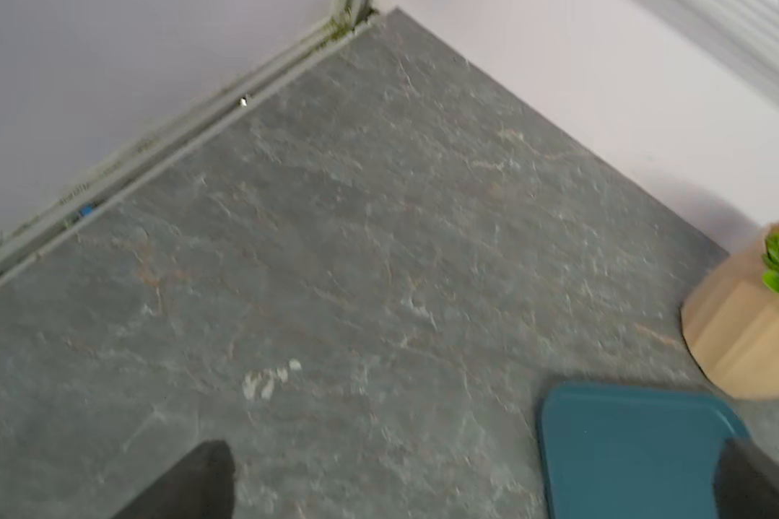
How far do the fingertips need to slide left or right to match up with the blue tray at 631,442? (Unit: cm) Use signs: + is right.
13.6
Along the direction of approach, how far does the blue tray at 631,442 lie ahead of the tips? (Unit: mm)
200
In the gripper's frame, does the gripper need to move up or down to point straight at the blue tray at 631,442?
down
